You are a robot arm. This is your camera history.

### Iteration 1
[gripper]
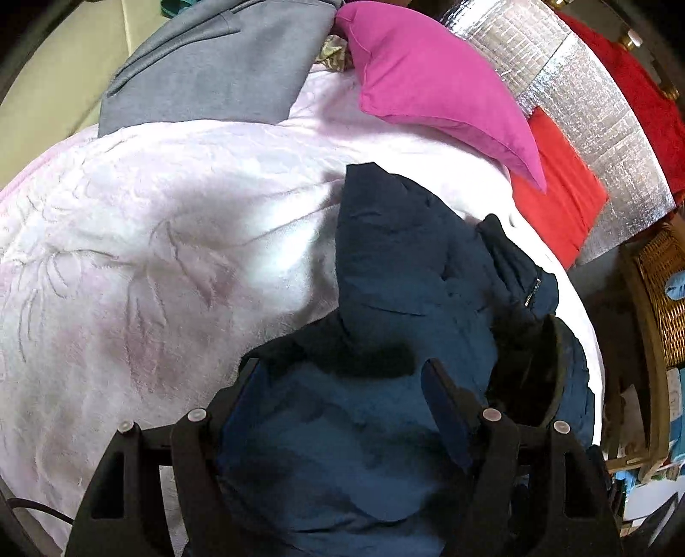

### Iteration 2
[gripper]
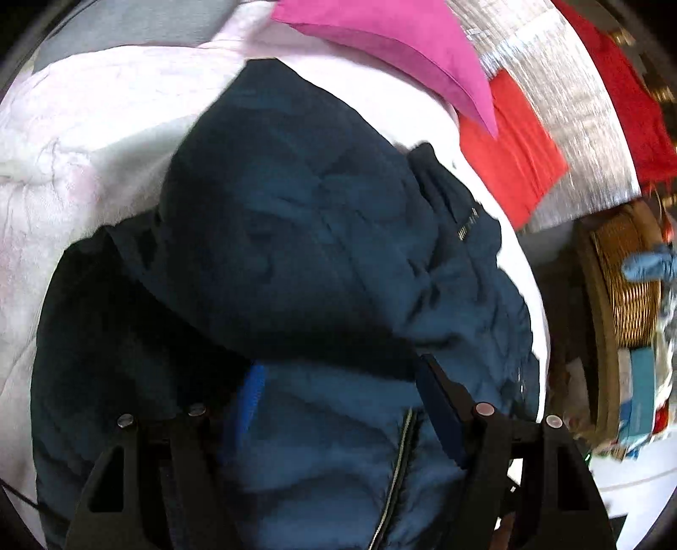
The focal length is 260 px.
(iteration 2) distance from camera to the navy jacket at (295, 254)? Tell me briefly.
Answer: The camera is 11.1 cm from the navy jacket at (295, 254).
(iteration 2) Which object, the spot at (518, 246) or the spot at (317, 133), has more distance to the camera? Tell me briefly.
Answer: My answer is the spot at (518, 246).
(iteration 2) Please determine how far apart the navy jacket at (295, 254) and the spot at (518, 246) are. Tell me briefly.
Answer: Straight line: 69.2 cm.
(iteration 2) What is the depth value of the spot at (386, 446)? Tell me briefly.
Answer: The depth is 15.4 cm.
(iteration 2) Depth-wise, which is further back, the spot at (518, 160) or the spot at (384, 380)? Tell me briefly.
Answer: It's the spot at (518, 160).
